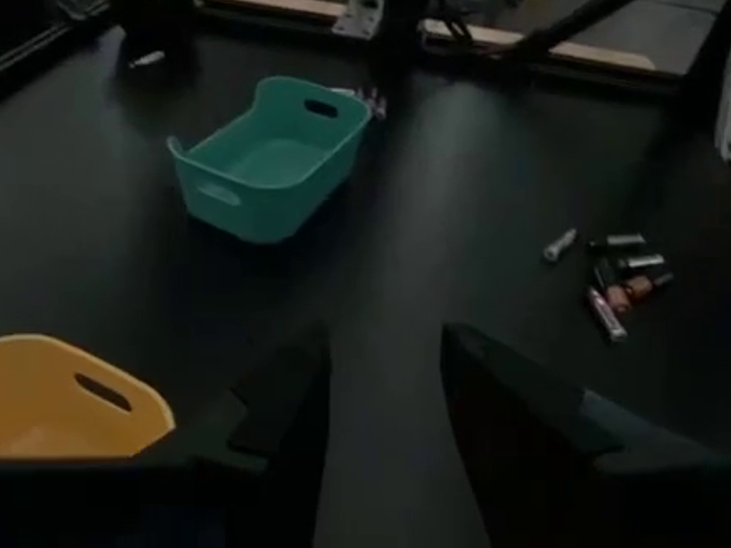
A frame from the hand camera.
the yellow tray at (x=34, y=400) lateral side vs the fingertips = Left.
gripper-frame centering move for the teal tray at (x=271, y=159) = 6.5 cm to the left and 3.3 cm down.
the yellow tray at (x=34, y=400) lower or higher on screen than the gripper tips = Lower.
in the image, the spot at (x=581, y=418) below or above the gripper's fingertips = Below.
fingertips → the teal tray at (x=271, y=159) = 37.7 cm.
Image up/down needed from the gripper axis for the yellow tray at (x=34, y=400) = Down.
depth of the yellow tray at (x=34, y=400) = 25.8 cm.
